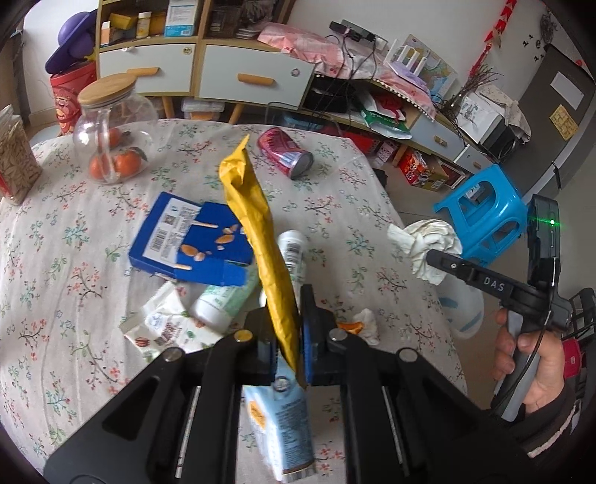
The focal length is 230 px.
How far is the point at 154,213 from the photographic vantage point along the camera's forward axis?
0.212m

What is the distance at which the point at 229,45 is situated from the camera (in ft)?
1.664

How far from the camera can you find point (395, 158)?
111.0 cm

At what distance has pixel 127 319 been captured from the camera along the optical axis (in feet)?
0.534

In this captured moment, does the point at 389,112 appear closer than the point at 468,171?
Yes

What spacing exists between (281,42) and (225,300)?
756mm

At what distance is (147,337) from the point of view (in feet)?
0.530

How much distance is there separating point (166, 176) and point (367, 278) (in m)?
0.302

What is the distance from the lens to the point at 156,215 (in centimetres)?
21.2

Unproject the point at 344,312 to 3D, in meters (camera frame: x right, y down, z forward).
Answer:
(0.064, 0.090, 0.250)

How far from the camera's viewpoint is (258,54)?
0.549 metres

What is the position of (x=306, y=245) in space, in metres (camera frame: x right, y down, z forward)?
(0.018, 0.012, 0.247)

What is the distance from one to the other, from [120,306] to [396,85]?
1081 mm

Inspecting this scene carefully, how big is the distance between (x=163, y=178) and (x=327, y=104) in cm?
71.3

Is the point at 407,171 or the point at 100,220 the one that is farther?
the point at 407,171

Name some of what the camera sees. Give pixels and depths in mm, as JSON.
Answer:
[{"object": "yellow wrapper", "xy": [260, 238], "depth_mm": 78}]

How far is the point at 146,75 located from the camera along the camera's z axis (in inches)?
19.80
